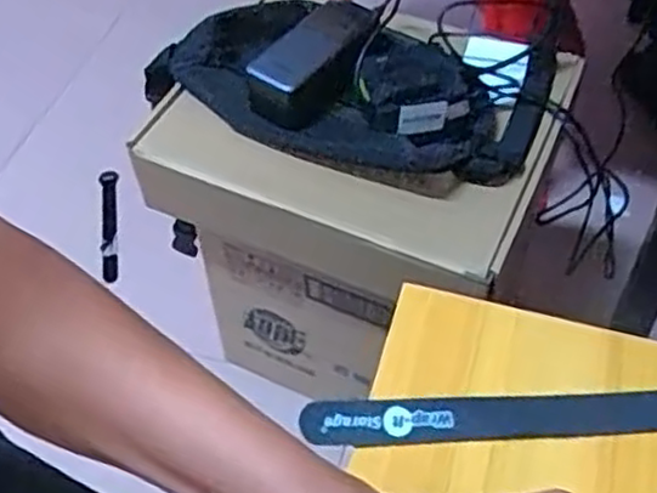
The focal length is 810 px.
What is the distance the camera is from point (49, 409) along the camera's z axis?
322 millimetres

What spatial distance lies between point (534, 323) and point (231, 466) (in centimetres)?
18.0

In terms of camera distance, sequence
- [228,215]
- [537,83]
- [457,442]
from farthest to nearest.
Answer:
1. [537,83]
2. [228,215]
3. [457,442]

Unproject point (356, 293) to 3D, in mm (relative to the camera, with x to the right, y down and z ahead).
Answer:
(24, 39, 723)

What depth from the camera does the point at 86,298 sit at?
33.2cm

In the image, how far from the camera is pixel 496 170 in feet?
2.115

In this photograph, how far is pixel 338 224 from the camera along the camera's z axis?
0.628 meters

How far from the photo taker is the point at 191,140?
692 millimetres

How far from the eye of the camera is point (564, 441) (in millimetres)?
365

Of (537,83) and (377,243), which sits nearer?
(377,243)

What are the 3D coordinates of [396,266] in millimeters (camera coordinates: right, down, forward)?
(52, 14, 627)

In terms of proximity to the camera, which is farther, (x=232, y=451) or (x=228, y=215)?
(x=228, y=215)

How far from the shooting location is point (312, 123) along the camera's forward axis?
2.212 feet

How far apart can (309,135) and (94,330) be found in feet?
1.259

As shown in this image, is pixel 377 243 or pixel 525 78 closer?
pixel 377 243

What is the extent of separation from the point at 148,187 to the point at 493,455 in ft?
1.499

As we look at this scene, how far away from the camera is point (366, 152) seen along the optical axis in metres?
0.656

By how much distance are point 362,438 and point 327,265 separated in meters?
0.326

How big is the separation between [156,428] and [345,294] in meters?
0.444

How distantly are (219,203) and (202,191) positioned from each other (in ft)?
0.057

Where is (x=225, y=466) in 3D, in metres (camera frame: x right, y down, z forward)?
(-0.036, 0.076, 0.293)

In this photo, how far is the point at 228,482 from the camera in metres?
0.292

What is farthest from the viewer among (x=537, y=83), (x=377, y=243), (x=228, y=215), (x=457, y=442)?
(x=537, y=83)
